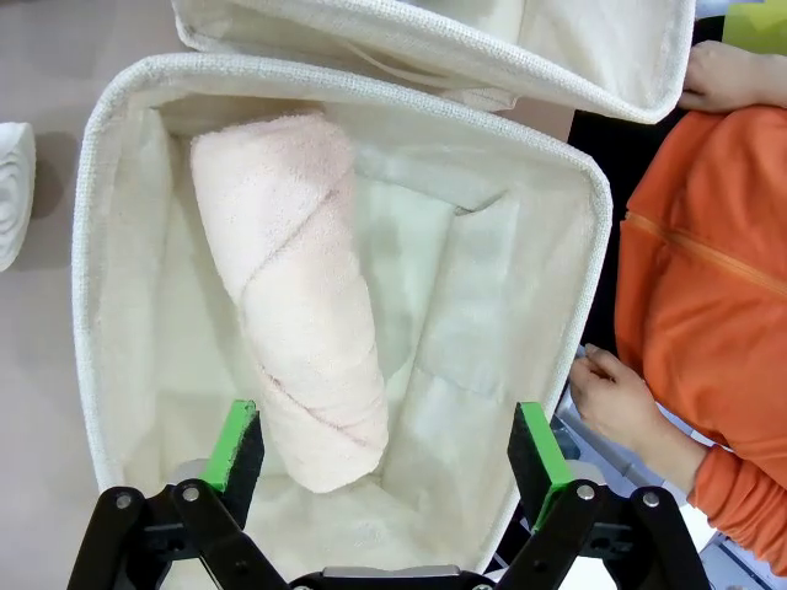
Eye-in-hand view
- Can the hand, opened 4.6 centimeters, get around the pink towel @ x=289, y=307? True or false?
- false
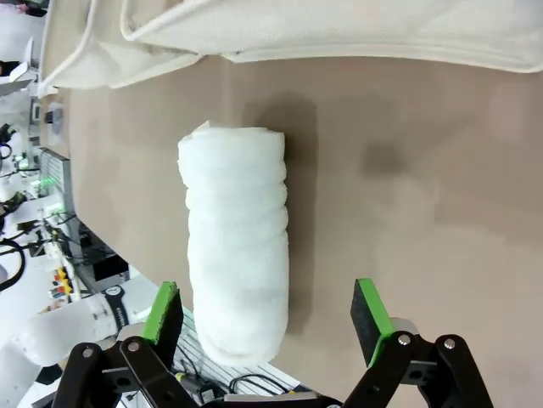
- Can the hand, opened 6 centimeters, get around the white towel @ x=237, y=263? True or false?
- false
